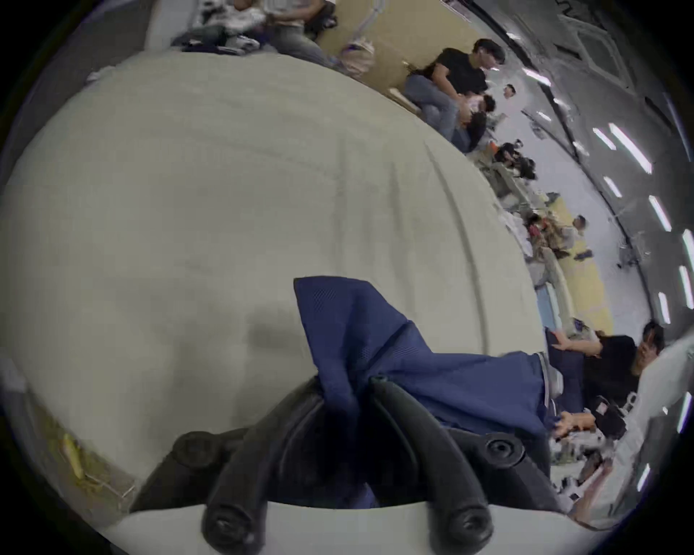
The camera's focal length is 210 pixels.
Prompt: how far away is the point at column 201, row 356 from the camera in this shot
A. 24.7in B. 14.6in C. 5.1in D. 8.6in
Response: C

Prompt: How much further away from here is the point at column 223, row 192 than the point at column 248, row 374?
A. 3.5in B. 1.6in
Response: B

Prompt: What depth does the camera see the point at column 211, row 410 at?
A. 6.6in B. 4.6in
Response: B

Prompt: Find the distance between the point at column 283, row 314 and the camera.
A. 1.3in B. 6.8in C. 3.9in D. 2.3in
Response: B

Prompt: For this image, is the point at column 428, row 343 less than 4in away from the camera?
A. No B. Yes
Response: A

